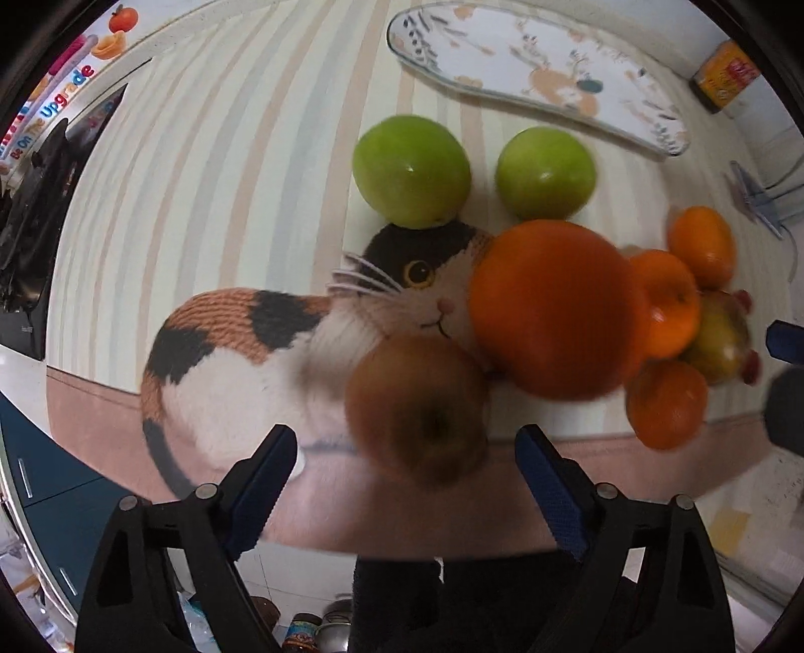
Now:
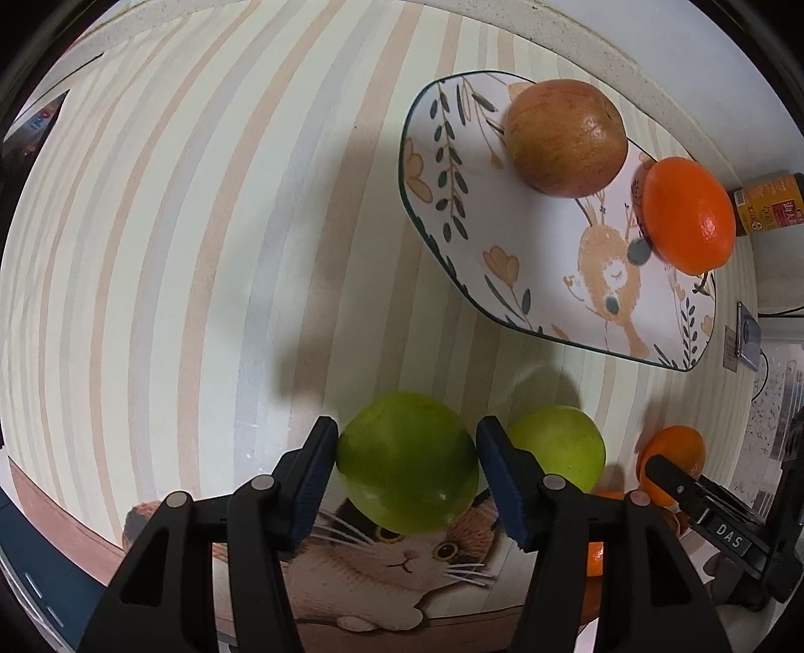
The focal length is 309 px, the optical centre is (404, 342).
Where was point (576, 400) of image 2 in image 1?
hidden
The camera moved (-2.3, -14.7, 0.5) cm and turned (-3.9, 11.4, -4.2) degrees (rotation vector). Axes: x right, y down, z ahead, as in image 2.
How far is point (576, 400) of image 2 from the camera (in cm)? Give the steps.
Same point in image 1: hidden, so can't triangulate
Depth ~ 16.1 cm
